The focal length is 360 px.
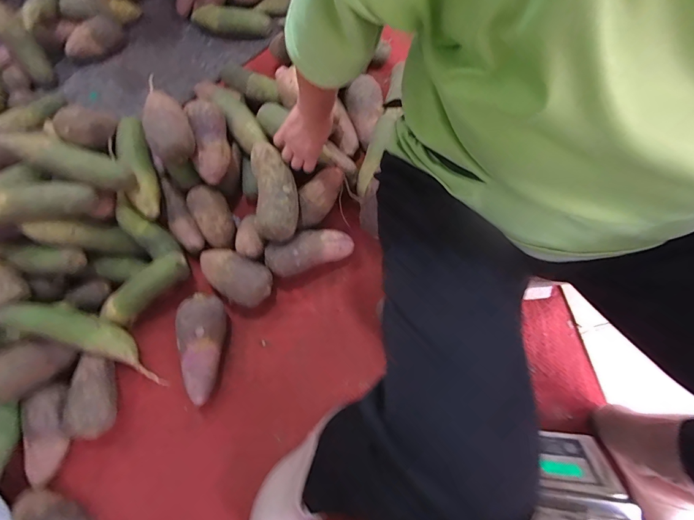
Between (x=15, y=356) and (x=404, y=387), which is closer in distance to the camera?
(x=404, y=387)

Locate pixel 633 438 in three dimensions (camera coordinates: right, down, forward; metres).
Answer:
(0.427, 0.266, 0.536)

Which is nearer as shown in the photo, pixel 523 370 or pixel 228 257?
pixel 523 370

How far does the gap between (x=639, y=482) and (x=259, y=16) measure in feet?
3.991

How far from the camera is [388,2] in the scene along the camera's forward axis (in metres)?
0.209

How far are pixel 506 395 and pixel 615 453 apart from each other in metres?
0.437

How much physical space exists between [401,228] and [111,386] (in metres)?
0.587

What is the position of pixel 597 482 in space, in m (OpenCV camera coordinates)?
(0.363, 0.323, 0.522)

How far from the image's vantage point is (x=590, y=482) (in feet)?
1.716

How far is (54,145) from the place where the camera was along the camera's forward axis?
1.992 feet

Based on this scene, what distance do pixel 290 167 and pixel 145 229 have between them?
0.299 metres

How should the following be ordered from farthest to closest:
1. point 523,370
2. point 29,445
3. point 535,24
point 29,445 > point 523,370 > point 535,24

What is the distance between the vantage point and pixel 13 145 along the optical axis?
2.017 ft

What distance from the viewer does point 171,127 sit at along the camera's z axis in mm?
617

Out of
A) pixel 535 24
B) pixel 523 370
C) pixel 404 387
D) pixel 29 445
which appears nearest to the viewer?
pixel 535 24

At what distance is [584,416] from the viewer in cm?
61.5

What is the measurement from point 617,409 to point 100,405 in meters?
0.849

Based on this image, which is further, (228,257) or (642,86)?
(228,257)

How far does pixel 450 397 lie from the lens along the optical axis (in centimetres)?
31.6

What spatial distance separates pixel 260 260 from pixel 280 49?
0.500 meters

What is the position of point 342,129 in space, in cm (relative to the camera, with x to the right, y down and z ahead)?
(-1.0, -27.5, 76.1)

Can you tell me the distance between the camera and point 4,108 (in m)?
0.766

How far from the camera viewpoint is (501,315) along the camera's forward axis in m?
0.332
